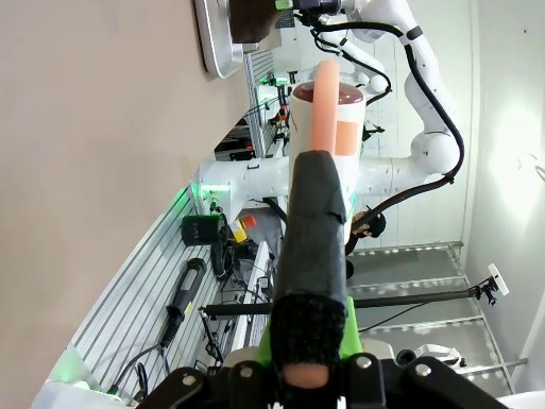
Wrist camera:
| straight-line distance the white bottle seen at (331, 109) to the surface at (21, 334) | 0.275 m |
| distance between the surface at (83, 283) and the surface at (199, 299) | 0.654 m |
| the white bottle seen at (331, 109) camera distance | 0.156 m |
| the surface at (199, 299) depth value | 0.966 m |
| the surface at (21, 334) depth estimate | 0.243 m |
| distance from camera to the surface at (83, 283) | 0.335 m |
| depth at the surface at (149, 288) | 0.739 m |
